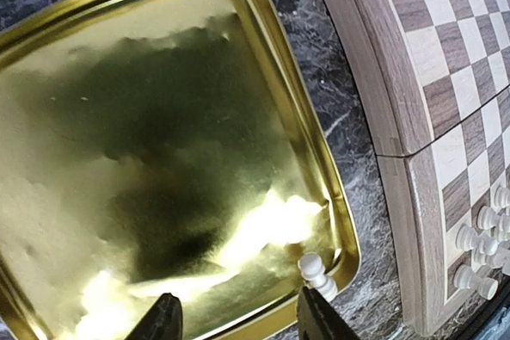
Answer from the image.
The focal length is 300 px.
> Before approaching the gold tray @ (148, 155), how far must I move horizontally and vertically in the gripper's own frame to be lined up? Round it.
Left by 4cm and up by 4cm.
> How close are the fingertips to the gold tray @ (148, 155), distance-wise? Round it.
Roughly 7cm.
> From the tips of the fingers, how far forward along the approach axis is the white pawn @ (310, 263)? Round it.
Roughly 3cm.
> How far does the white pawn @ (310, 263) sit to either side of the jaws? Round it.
Right by 3cm.
